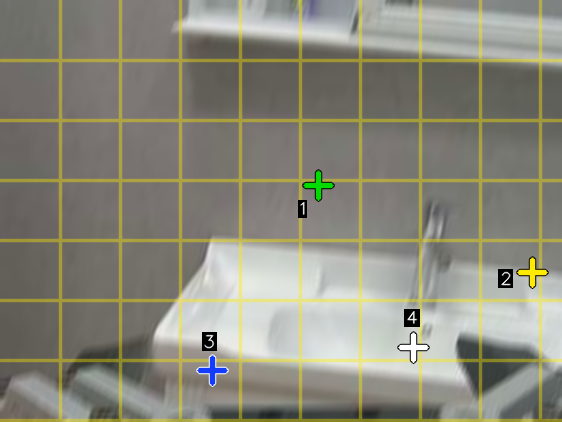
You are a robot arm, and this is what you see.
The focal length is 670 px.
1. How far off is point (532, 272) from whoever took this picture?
approx. 1183 mm
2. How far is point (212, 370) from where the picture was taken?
approx. 839 mm
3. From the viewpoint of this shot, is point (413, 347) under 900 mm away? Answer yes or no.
no
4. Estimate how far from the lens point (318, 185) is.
approx. 1197 mm
